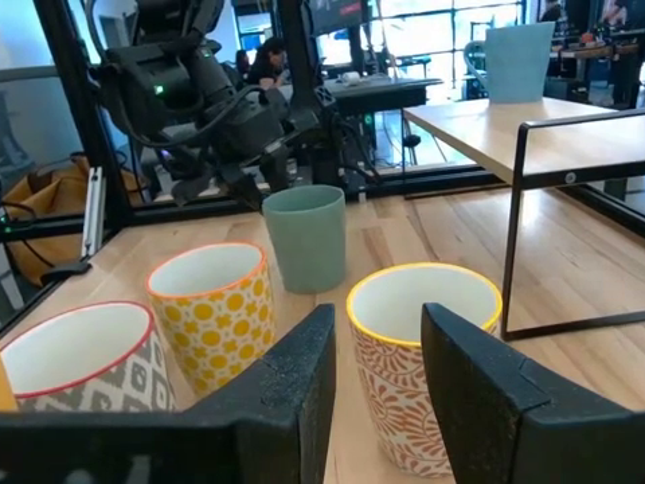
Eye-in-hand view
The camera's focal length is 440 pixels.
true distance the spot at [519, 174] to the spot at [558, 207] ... 0.38 meters
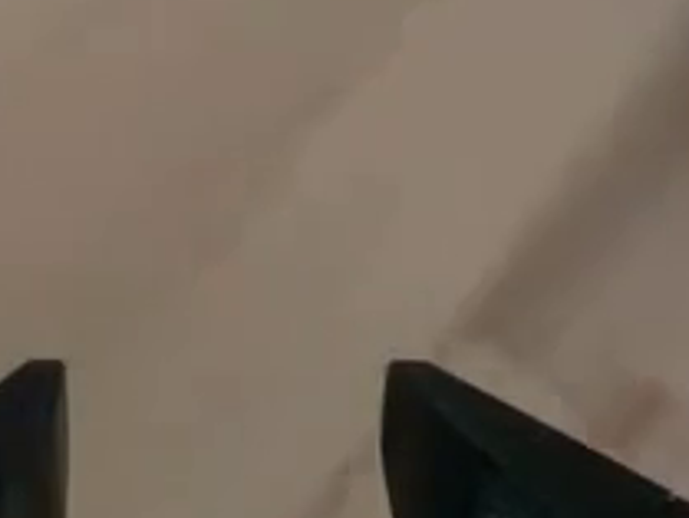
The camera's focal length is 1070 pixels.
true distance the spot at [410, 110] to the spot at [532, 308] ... 0.16 meters
